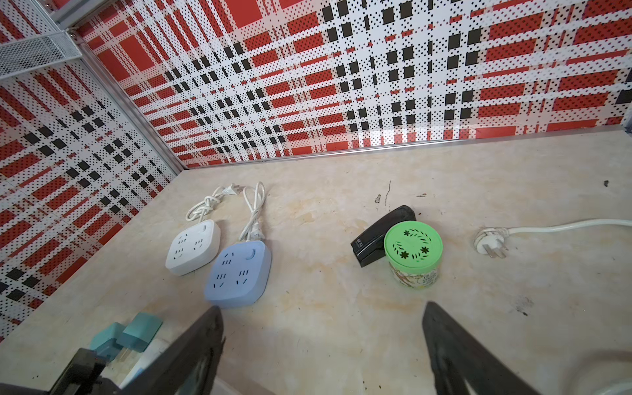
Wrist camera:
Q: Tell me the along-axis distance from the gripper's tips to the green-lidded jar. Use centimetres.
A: 15.6 centimeters.
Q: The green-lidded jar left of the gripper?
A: No.
